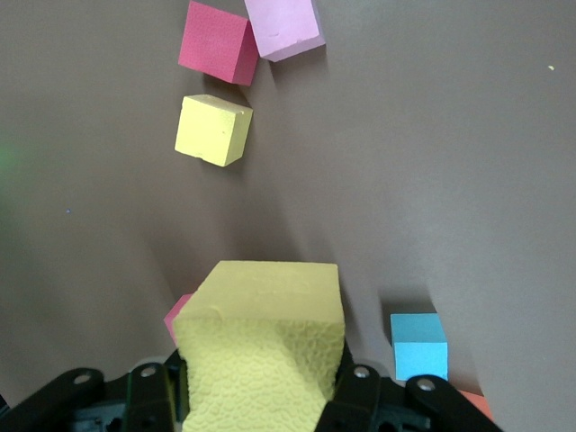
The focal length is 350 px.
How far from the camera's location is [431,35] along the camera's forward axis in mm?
351

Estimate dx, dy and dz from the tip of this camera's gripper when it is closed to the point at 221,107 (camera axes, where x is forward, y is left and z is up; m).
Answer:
(0.197, 0.061, 0.179)

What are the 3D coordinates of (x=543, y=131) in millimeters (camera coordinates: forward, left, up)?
(362, -264, 92)

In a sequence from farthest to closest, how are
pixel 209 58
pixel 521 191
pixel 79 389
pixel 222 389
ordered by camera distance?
pixel 521 191, pixel 209 58, pixel 222 389, pixel 79 389

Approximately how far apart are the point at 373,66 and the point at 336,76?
0.040 meters

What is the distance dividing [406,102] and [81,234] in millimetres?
488

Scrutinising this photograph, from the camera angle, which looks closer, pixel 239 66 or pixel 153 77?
pixel 239 66

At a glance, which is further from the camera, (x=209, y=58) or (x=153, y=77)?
(x=153, y=77)

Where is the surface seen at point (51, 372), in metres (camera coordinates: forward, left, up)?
(0.647, 0.447, -0.285)

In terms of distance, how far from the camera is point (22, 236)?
21.47 inches

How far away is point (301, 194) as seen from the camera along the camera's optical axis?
43.6 cm

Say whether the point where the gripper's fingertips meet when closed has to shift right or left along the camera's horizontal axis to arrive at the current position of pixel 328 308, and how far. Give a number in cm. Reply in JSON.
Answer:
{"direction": "right", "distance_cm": 2.4}

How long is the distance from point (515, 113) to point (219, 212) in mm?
361

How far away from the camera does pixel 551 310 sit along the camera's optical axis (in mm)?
427

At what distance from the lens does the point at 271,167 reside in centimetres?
43.1

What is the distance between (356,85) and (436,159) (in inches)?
4.77

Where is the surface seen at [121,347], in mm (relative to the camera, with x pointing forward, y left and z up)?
(591, 290, -219)

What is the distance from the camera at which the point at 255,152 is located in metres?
0.428

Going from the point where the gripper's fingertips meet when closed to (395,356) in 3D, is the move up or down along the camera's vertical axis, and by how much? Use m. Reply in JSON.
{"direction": "down", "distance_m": 0.105}

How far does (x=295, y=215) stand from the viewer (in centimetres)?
44.7

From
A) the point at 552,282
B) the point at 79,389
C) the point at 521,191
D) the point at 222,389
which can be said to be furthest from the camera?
the point at 552,282

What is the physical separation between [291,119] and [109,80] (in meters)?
0.234

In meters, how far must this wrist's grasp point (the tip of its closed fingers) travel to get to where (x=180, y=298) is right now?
0.394

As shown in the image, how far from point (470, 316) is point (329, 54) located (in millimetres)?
367

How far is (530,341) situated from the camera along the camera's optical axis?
446 mm

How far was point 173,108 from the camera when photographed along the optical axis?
42.8 cm

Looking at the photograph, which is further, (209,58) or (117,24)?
(117,24)
